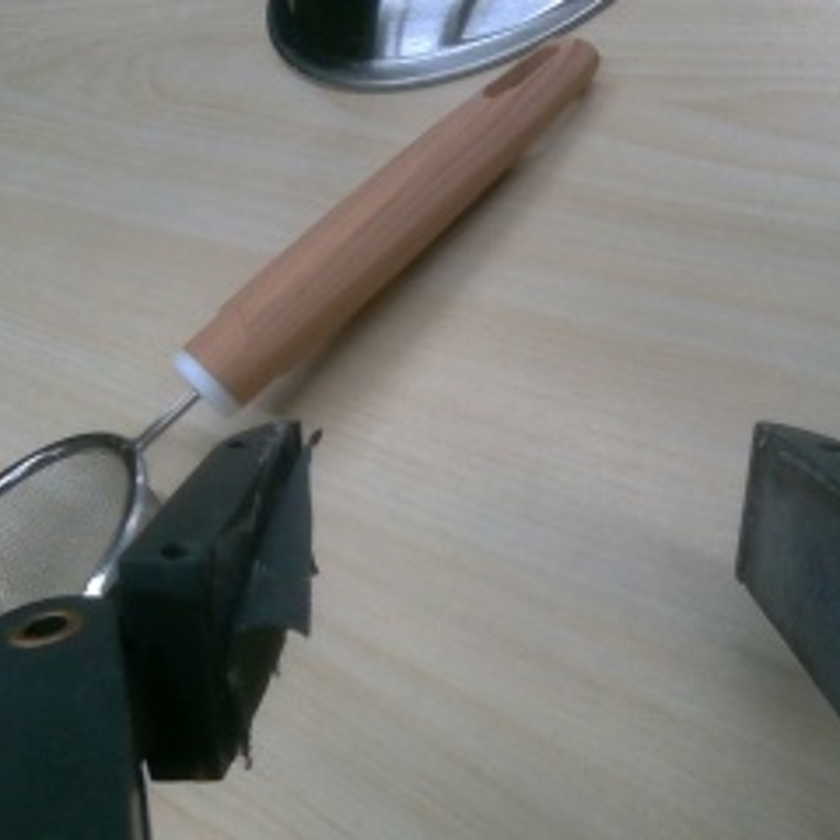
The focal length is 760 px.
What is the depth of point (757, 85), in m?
0.168
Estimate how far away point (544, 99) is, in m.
0.172
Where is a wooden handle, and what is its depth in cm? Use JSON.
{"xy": [323, 278], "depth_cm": 15.8}
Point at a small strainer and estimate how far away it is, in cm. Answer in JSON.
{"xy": [26, 547], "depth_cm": 17.8}
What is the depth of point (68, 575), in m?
0.172
